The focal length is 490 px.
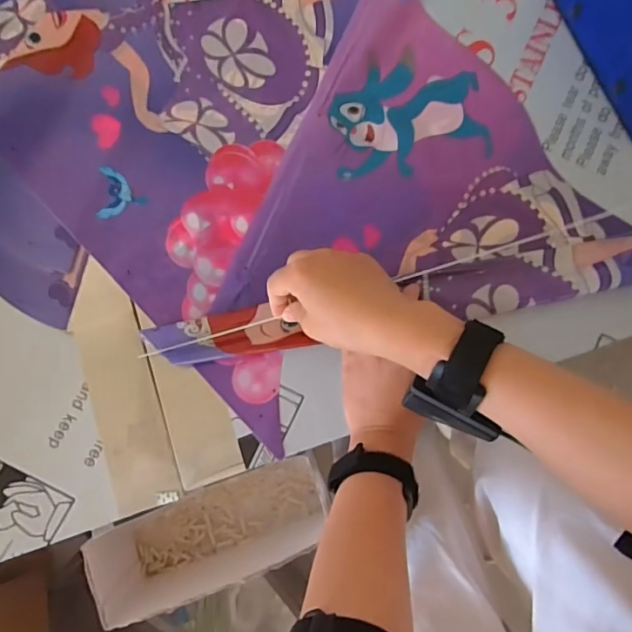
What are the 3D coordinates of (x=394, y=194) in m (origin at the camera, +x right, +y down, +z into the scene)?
(0.078, -0.118, 0.476)

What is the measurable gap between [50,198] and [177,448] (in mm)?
272

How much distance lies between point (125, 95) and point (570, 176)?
0.46 m

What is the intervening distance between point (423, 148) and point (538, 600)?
1.336 ft

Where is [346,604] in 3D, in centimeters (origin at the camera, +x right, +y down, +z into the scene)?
(1.7, 15.5, 26.3)

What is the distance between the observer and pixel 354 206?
18.76 inches

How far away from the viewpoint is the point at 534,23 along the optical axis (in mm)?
508

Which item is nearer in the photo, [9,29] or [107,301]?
[107,301]

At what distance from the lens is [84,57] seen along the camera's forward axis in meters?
0.52

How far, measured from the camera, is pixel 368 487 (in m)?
0.34

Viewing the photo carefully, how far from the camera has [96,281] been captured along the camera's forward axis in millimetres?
480

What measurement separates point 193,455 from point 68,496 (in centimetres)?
11.5

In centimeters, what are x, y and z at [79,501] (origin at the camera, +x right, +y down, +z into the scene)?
(-20.7, 16.4, 44.5)

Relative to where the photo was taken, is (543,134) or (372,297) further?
(543,134)

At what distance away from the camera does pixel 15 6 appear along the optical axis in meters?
0.54

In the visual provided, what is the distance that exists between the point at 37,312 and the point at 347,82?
37.5 cm

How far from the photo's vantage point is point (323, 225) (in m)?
0.47

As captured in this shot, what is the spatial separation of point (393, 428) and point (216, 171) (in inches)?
11.86

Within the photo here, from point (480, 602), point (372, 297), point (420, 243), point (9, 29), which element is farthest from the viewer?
point (9, 29)

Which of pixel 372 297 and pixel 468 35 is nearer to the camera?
pixel 372 297

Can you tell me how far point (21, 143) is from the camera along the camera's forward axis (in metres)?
0.50

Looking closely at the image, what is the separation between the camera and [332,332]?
35.4 cm

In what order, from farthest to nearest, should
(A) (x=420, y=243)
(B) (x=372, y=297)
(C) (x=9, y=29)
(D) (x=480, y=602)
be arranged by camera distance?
(C) (x=9, y=29), (A) (x=420, y=243), (D) (x=480, y=602), (B) (x=372, y=297)
